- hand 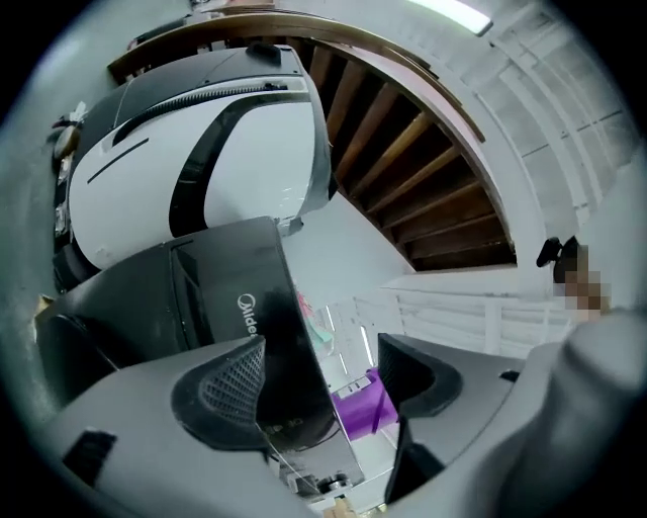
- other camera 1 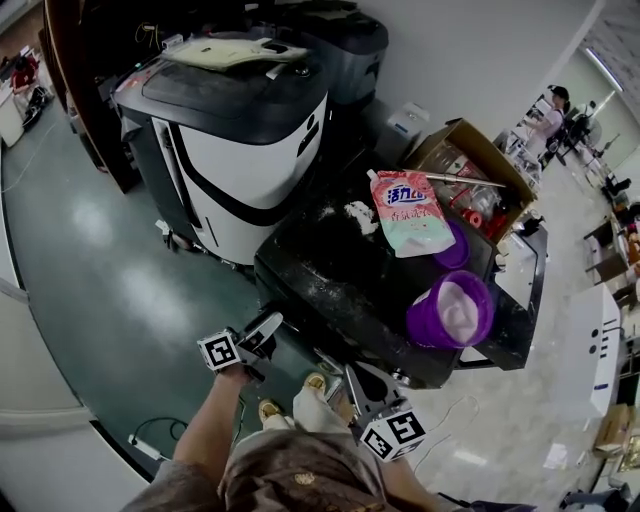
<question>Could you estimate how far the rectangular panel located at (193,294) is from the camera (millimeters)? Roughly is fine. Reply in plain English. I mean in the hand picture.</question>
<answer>Relative to the camera, the rectangular panel located at (193,294) sits at a depth of 124 mm.</answer>
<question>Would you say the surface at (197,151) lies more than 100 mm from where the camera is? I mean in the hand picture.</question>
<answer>Yes</answer>
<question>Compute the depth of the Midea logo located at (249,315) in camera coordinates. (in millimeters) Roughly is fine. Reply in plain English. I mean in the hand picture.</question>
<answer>The distance from the camera to the Midea logo located at (249,315) comes out to 136 mm.</answer>
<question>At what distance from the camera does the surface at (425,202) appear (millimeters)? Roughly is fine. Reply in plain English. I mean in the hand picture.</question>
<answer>The distance from the camera to the surface at (425,202) comes out to 1105 mm.</answer>
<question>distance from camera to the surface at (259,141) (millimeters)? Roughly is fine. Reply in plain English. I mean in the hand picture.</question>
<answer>The range from the camera to the surface at (259,141) is 289 mm.</answer>
